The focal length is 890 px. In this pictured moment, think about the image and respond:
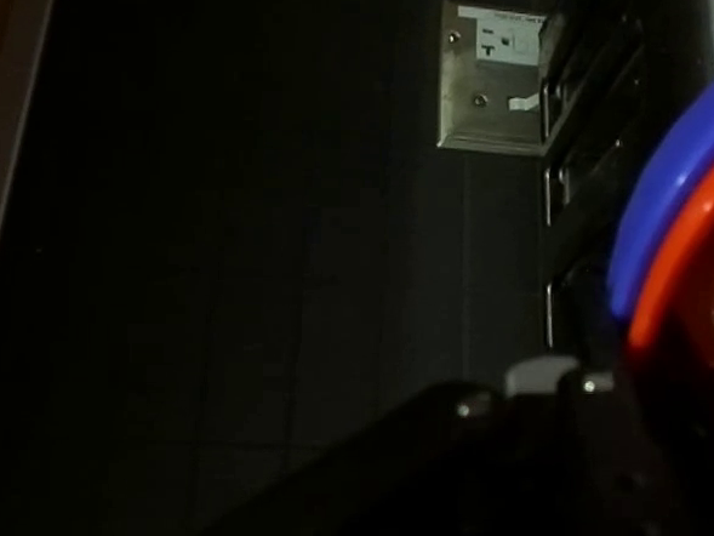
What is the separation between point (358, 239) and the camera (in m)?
0.52

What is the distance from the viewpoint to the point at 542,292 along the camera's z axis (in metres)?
0.52

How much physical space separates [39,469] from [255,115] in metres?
0.23

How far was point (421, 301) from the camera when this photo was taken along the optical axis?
0.51 m

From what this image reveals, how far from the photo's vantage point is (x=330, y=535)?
96 mm

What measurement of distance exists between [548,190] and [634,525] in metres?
0.41

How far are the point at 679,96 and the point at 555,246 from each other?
0.14 m

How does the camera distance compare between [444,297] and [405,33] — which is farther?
[405,33]

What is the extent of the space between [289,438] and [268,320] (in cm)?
6.5

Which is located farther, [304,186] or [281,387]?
[304,186]

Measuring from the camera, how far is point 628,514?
90mm

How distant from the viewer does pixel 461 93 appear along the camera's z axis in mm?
559

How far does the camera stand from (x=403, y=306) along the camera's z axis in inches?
20.04

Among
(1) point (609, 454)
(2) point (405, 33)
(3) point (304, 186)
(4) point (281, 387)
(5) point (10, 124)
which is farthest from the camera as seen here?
(2) point (405, 33)

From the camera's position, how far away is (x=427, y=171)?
0.54 meters

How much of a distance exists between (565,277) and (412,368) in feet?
0.34

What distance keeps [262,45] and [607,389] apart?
0.47 m

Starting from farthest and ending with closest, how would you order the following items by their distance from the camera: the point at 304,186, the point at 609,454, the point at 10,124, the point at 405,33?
the point at 405,33 → the point at 304,186 → the point at 10,124 → the point at 609,454

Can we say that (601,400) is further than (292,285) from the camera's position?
No

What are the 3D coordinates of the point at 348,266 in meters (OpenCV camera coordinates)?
(-0.004, -0.001, 0.513)

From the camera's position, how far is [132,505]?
0.46 meters

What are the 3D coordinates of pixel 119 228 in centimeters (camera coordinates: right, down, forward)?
(-12.9, -2.2, 50.8)

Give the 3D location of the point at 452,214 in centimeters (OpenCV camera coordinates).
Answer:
(5.8, -3.3, 53.2)
